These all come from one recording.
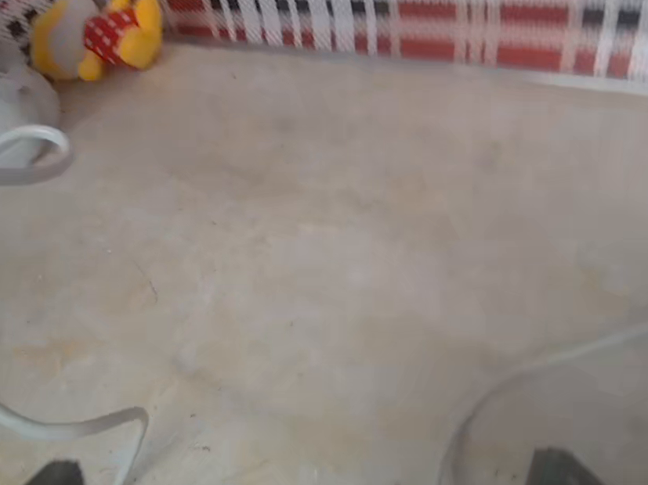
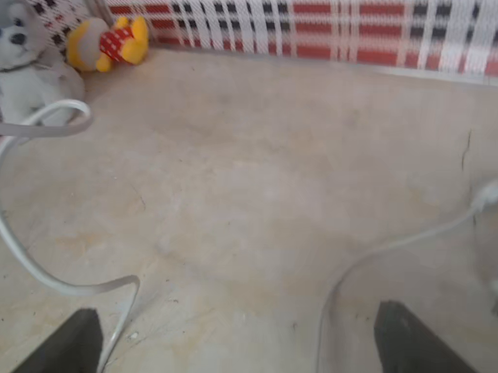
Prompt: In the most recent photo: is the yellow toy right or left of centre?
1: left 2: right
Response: 1: left

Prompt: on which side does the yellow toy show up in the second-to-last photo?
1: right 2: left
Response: 2: left

